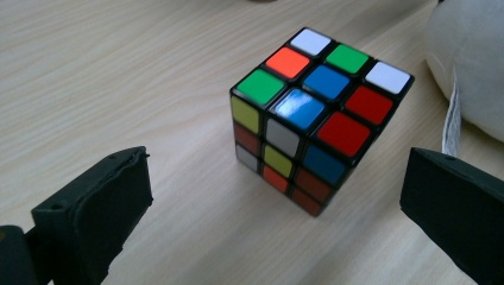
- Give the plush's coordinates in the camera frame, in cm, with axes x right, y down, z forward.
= (11.2, -6.0, 13.5)
